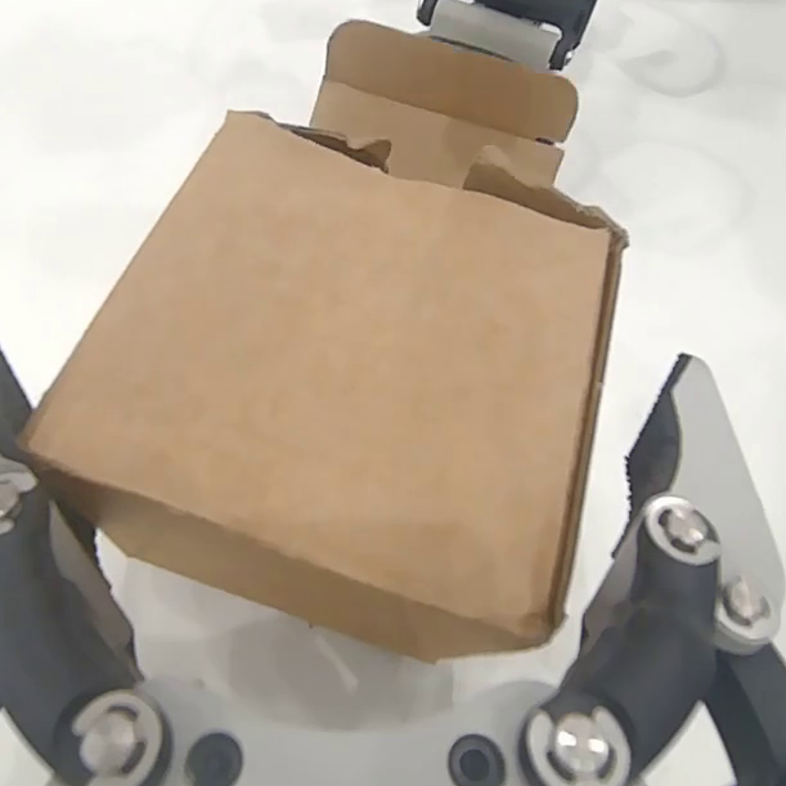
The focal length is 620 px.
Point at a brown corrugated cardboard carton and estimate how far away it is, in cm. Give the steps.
Position in the image: (331, 398)
Opposite edges: (139, 251), (596, 403)
Span in pixels = √((596 - 139)² + (403 - 251)²) = 482 px
Physical span ≈ 8.1 cm
Depth = focal length · physical span / span in pixels = 620 · 8.1 / 482 = 10.4 cm
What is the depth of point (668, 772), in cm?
14.0
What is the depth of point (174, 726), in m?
0.060
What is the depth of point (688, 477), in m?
0.092
